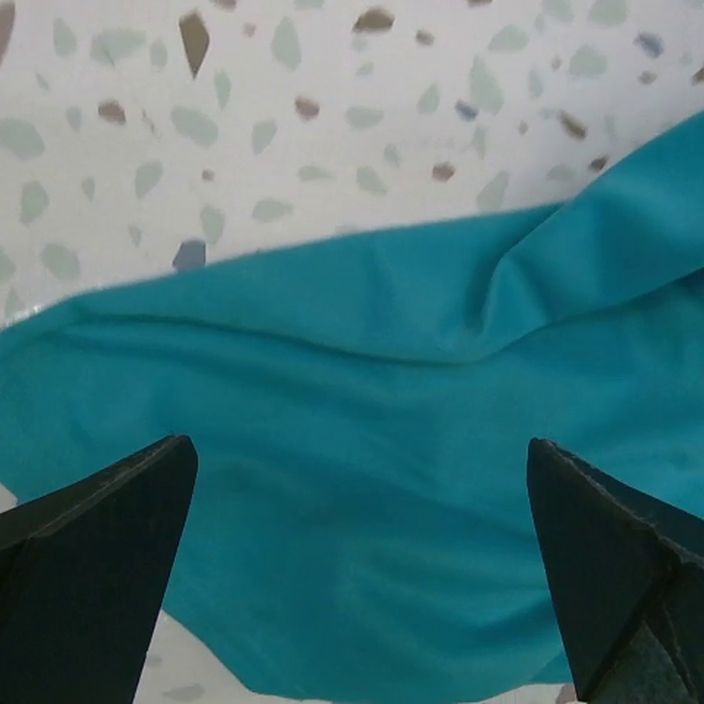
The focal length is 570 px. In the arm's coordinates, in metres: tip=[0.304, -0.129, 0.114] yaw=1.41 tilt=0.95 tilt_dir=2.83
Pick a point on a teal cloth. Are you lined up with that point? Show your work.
Teal cloth: pixel (360, 385)
Where the gripper would land, going straight down: (324, 436)
Error right in the image ≈ 0.015 m
Error up in the image ≈ 0.022 m
Image right, in the arm's axes = (cos(yaw), sin(yaw)) = (cos(1.41), sin(1.41)) = (0.160, 0.987)
Image up, in the arm's axes = (-sin(yaw), cos(yaw)) = (-0.987, 0.160)
Move = error right · image right + error up · image up = 0.015 · (0.160, 0.987) + 0.022 · (-0.987, 0.160) = (-0.019, 0.018) m
Goal = tip + move = (0.304, -0.129) + (-0.019, 0.018) = (0.285, -0.111) m
Length of the move = √((-0.019)² + 0.018²) = 0.026 m
Lined up (within 0.02 m)? 0.026 ≥ 0.02, so no
